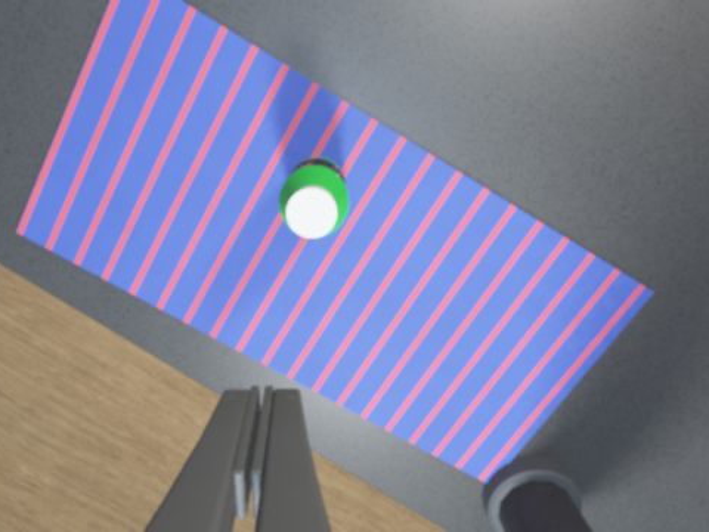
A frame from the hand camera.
Along the camera's viewing axis, the bottle at (313, 201) is 11.4 inches out.
The distance between the lens and the point at (622, 463) is 20.1 inches.
Between the point at (672, 513) and the point at (16, 219), the one that lies farther from the camera is the point at (672, 513).
Measured in 3D, the distance from the point at (123, 420) to the bottle at (313, 201) is 49.7 inches.
